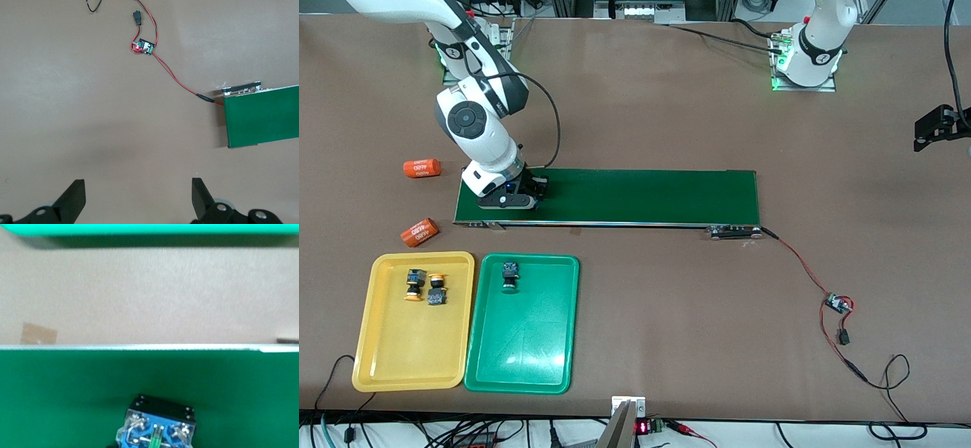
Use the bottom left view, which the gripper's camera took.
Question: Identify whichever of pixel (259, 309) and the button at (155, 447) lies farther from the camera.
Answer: Pixel (259, 309).

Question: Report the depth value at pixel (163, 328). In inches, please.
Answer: 8.8 inches.

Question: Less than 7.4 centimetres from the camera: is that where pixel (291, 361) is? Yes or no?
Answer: No.

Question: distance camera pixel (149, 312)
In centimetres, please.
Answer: 22.4 centimetres.

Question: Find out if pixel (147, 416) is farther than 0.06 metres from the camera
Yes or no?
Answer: Yes.

